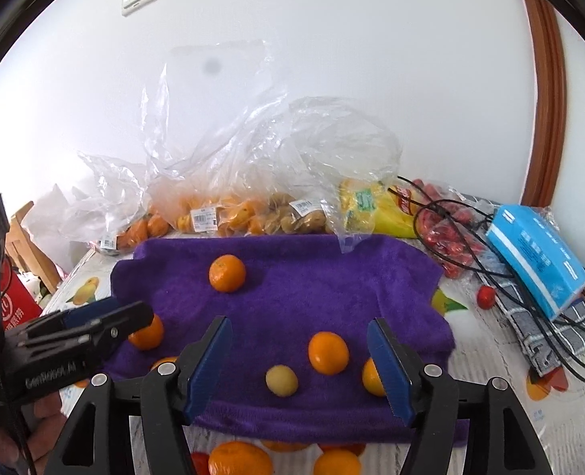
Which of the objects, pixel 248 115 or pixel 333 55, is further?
pixel 333 55

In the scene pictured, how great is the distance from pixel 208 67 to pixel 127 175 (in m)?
0.236

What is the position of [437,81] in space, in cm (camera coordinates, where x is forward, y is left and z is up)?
(30.5, -24.0, 27.3)

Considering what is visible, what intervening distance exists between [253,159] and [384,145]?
0.512 ft

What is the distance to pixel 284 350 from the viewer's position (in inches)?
7.98

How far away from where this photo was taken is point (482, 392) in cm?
5.6

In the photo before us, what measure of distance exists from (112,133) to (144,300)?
408mm

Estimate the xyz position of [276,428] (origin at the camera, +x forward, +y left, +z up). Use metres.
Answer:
(0.128, 0.012, -0.127)

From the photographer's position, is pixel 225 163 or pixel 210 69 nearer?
pixel 225 163

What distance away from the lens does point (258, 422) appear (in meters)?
0.128

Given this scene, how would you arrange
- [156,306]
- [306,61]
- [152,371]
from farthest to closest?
[306,61] → [156,306] → [152,371]

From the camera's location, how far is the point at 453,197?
0.331 meters

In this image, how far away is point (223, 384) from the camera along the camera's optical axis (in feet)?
0.580

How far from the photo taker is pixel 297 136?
0.263 m

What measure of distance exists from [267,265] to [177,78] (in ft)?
1.240

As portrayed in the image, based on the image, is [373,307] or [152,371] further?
[373,307]

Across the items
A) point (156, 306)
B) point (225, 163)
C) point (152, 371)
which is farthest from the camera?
point (225, 163)

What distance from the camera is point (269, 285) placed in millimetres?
273

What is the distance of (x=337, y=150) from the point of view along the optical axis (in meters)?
0.268

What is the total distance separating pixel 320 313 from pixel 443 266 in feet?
0.529

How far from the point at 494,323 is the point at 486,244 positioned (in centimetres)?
11.1

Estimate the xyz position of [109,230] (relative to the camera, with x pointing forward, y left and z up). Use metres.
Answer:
(0.318, 0.296, 0.018)

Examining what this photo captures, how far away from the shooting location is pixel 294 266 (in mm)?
294
